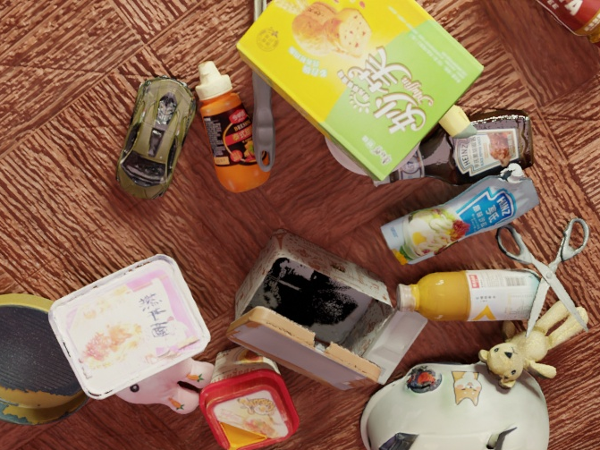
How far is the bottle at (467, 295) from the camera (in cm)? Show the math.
Opposite edges: (397, 294), (536, 294)
Actual size across the view ≈ 18.4 cm
Apparent size = 536 - 397 = 139 px
Focal length ≈ 820 px
Distance from the camera = focal length × actual size / apparent size = 820 × 18.4 / 139 = 108.5 cm
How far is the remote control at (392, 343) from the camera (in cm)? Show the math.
Opposite edges: (422, 315), (377, 381)
Actual size across the view ≈ 11.2 cm
Apparent size = √((422 - 377)² + (381 - 315)²) = 80 px
Distance from the camera = focal length × actual size / apparent size = 820 × 11.2 / 80 = 114.8 cm
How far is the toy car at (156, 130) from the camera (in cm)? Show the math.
Opposite edges: (173, 78), (138, 198)
Actual size across the view ≈ 14.7 cm
Apparent size = √((173 - 138)² + (198 - 78)²) = 125 px
Distance from the camera = focal length × actual size / apparent size = 820 × 14.7 / 125 = 96.4 cm
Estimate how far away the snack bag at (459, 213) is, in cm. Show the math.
Opposite edges: (389, 249), (532, 181)
Actual size across the view ≈ 19.8 cm
Apparent size = √((532 - 389)² + (249 - 181)²) = 158 px
Distance from the camera = focal length × actual size / apparent size = 820 × 19.8 / 158 = 102.8 cm
